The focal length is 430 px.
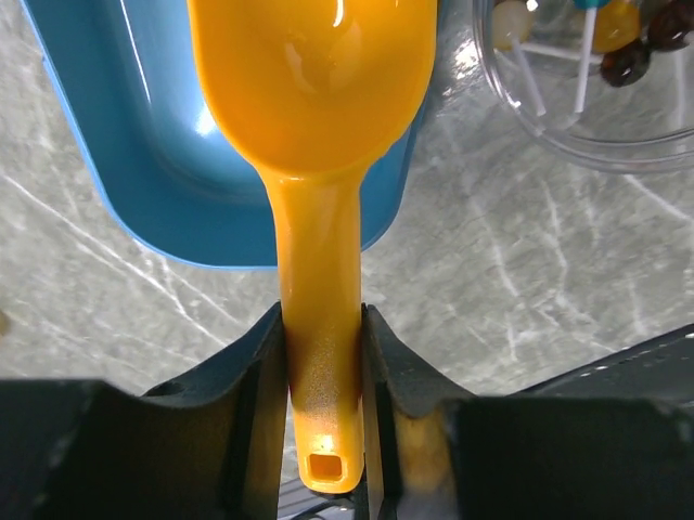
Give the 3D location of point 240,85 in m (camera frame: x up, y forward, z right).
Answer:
(0.043, 0.101, -0.025)

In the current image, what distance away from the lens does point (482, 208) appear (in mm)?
196

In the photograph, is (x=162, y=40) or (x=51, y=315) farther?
(x=51, y=315)

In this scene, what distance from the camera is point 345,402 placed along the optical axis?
5.02 inches

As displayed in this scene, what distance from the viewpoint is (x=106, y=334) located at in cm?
32.2

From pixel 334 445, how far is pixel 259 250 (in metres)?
0.083

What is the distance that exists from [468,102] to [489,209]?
0.053 metres

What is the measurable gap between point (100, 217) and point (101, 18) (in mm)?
114

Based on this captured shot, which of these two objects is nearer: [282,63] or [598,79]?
[282,63]

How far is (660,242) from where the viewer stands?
19.5cm

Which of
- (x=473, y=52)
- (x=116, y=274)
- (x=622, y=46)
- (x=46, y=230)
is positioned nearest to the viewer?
(x=622, y=46)

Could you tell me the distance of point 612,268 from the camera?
8.26 inches

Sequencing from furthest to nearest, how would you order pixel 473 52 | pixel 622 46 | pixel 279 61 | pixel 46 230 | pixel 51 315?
pixel 51 315 > pixel 46 230 > pixel 473 52 > pixel 622 46 > pixel 279 61

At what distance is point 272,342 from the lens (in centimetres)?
10.5

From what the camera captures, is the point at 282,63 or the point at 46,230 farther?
the point at 46,230

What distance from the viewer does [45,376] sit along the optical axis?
15.38 inches

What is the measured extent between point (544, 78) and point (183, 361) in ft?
1.006

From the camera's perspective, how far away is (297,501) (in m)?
0.548

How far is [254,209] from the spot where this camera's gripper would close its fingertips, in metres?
0.064

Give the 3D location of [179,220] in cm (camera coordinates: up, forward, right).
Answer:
(1.8, 17.6, -6.9)

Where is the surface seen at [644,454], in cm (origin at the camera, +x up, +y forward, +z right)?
(-1.5, 3.2, 2.3)

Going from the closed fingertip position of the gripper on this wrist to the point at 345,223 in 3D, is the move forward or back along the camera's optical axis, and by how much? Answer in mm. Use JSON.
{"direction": "back", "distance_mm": 41}

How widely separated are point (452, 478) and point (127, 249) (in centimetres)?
25.5

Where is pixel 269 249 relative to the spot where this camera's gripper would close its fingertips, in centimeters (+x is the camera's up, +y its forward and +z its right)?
(2.3, 2.7, -2.6)

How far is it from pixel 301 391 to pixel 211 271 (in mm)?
146

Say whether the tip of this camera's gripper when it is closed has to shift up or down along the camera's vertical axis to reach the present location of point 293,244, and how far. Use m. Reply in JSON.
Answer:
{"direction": "up", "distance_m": 0.022}

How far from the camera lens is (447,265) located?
224 mm
